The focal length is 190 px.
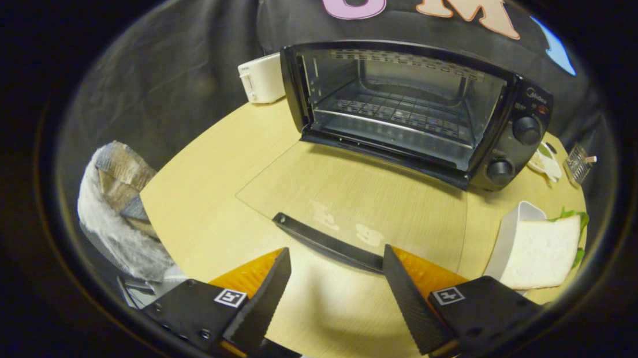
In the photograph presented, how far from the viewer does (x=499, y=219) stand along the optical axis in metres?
0.164

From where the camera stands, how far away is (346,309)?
0.151 metres

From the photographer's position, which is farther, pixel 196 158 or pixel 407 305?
pixel 196 158

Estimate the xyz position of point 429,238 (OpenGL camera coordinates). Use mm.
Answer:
(128, -82, -184)

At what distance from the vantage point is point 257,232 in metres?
0.240

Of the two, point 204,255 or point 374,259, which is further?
point 204,255

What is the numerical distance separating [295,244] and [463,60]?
296mm

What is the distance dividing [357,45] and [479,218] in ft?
0.949

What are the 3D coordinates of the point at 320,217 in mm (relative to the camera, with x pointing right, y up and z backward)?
(1, -56, -239)

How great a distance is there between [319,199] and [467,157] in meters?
0.215

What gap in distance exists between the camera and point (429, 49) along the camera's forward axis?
0.113m

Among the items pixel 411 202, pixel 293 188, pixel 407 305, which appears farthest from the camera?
pixel 293 188

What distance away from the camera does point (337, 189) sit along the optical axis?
26.2 centimetres

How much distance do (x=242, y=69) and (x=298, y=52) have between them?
0.340 meters

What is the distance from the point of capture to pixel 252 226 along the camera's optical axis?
24.7 centimetres

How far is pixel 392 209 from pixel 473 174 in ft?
0.394

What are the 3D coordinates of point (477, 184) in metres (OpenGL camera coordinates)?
(0.205, -0.009, -0.183)

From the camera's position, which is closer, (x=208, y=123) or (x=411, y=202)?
(x=411, y=202)

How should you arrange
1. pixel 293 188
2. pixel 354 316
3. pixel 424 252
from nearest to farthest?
pixel 354 316 < pixel 424 252 < pixel 293 188

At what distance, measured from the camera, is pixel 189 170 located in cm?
38.8

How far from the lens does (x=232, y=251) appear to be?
224 millimetres

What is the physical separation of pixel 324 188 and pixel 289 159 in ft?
0.324

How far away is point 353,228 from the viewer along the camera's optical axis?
0.717 ft
